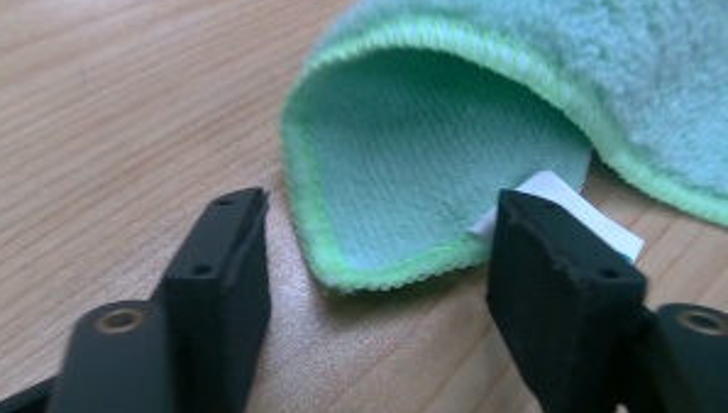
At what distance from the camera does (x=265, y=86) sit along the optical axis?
132 millimetres

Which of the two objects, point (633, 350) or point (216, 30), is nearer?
point (633, 350)

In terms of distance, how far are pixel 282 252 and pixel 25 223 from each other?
0.05 meters

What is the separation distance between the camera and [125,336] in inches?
2.63

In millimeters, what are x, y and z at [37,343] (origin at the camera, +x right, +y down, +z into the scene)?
(-63, 26, 98)

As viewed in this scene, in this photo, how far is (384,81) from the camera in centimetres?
10.7

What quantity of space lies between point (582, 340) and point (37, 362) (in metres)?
0.10

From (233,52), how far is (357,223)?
63mm

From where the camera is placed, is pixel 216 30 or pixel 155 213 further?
pixel 216 30

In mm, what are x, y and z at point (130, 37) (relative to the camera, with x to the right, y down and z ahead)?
(-59, -42, 133)

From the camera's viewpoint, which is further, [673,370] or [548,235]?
[548,235]

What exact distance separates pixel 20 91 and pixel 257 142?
0.185 ft

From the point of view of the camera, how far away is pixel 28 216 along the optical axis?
10.9 cm

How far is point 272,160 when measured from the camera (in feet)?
0.40

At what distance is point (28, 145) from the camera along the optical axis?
116 millimetres

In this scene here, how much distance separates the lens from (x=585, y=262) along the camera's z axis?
74 millimetres

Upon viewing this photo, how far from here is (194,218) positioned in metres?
0.11
